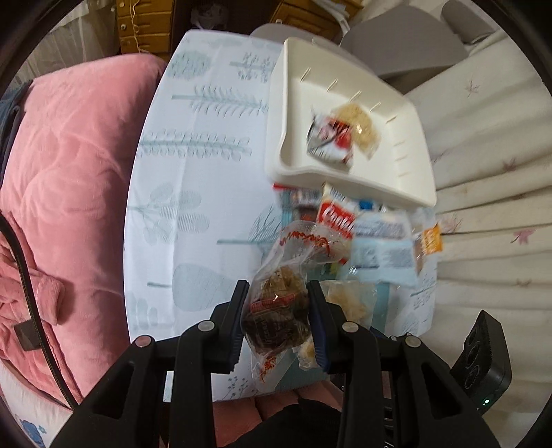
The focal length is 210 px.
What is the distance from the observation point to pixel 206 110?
10.34 inches

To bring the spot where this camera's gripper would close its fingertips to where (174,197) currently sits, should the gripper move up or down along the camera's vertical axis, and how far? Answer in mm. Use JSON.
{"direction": "up", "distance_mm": 79}

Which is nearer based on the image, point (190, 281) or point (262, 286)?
point (262, 286)

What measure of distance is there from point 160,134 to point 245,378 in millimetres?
359

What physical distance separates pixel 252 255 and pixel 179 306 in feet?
0.373

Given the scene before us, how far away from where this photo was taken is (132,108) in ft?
1.149

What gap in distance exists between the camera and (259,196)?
0.281 metres

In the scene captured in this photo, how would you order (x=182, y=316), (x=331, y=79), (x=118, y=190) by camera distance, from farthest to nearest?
(x=118, y=190) > (x=331, y=79) > (x=182, y=316)

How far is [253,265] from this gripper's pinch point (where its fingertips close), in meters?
0.142

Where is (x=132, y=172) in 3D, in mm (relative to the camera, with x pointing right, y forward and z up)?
(-184, 222, 78)

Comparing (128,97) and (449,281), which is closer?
(128,97)

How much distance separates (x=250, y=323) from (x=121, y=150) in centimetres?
47.3

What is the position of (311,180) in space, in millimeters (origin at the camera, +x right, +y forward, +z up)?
(45, 256, 66)

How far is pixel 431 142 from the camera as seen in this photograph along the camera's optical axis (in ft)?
1.527

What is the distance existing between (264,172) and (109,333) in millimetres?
440

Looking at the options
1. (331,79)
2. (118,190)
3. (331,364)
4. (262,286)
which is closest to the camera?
(331,364)

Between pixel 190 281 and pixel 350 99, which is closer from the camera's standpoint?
pixel 190 281

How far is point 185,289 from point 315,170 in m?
0.204

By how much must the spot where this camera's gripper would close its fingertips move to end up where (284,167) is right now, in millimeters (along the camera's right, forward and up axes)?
(11, 95, 107)

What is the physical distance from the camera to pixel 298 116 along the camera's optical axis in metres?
0.313

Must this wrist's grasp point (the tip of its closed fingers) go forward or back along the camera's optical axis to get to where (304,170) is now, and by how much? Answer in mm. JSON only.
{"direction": "forward", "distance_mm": 87}

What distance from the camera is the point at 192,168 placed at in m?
0.251

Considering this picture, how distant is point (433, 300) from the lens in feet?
1.421

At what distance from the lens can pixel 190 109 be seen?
0.833ft

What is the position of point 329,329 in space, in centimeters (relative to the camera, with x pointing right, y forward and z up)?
(2.2, 7.6, -3.8)

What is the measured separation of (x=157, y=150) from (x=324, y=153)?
8.95 inches

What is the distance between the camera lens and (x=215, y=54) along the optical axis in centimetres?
27.3
